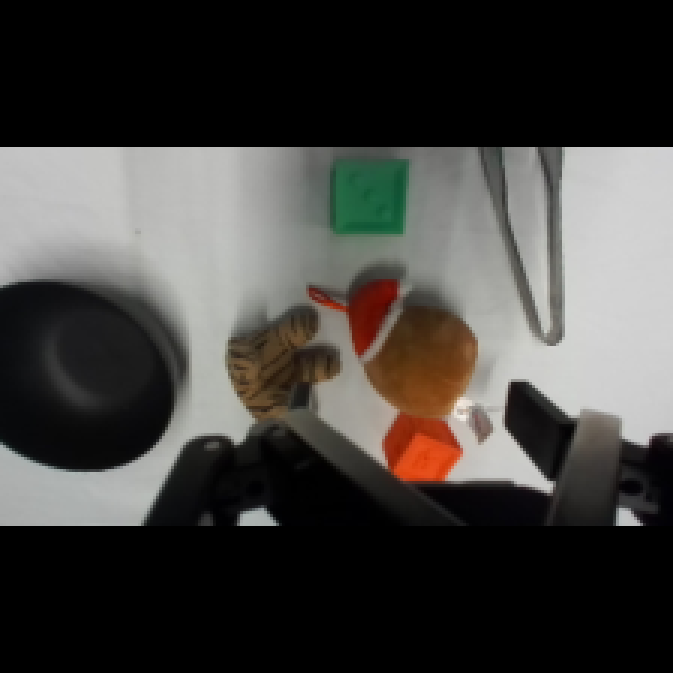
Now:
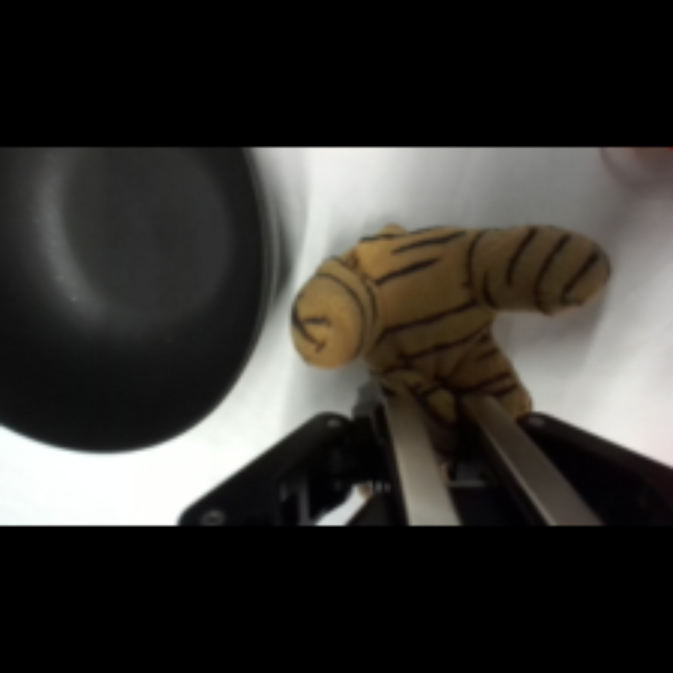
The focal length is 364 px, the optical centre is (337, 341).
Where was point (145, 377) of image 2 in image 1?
[120, 429]
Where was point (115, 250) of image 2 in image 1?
[91, 367]
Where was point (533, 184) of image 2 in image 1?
[285, 318]
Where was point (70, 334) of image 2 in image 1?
[72, 415]
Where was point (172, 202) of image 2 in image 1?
[120, 342]
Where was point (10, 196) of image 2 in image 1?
[31, 353]
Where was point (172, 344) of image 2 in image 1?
[131, 409]
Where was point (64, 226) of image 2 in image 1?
[60, 360]
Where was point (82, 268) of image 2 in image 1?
[72, 379]
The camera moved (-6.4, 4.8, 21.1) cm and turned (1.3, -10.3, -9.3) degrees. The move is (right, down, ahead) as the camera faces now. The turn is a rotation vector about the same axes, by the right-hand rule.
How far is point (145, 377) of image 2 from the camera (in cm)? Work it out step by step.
Same point in image 1: (120, 429)
Lens distortion: small
Without the rotation = (120, 429) rotated by (-1.3, 10.3, 9.3) degrees = (189, 401)
Shift in x = 189 - 145 = 44 px
Pixels from centre = 189 - 337 = -148 px
Depth = (focal length * move right - pixels from centre * move ahead) / shift = (364 * (-6.4) - (-148) * 21.1) / 44 = (-2329.6 - (-3122.8)) / 44 = 793.2 / 44 = 18.0 cm
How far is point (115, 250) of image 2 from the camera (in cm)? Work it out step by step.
Same point in image 1: (91, 367)
Lens distortion: small
Without the rotation = (91, 367) rotated by (-1.3, 10.3, 9.3) degrees = (175, 341)
Shift in y = 341 - 250 = 91 px
Pixels from centre = 341 - 341 = 0 px
Depth = (focal length * move down - pixels from centre * move ahead) / shift = (364 * 4.8 - 0 * 21.1) / 91 = (1747.2 - 0) / 91 = 1747.2 / 91 = 19.2 cm
